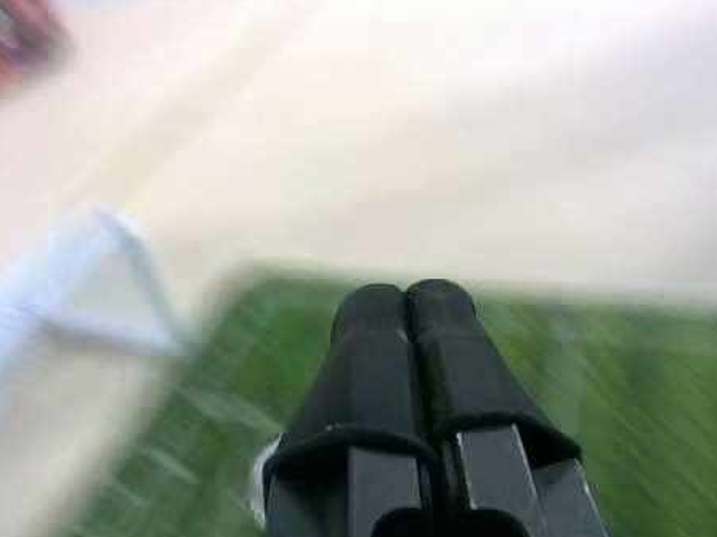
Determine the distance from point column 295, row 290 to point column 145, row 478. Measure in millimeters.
About 88 mm.
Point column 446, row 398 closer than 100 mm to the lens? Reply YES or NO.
YES.
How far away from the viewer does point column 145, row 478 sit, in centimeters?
About 18.6 cm.
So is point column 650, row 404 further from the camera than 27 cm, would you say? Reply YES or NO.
NO.
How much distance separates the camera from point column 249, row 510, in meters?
About 0.166 m.
